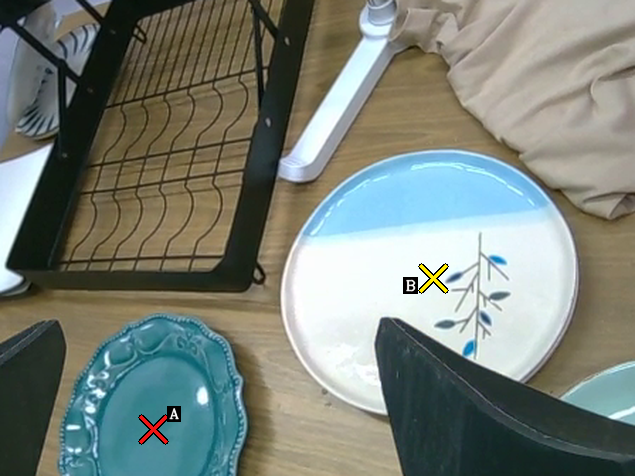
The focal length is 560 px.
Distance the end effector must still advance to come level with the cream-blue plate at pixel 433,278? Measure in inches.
6.6
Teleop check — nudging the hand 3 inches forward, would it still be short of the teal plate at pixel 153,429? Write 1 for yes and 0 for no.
1
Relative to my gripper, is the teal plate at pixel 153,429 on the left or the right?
left
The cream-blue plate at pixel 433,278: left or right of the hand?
right
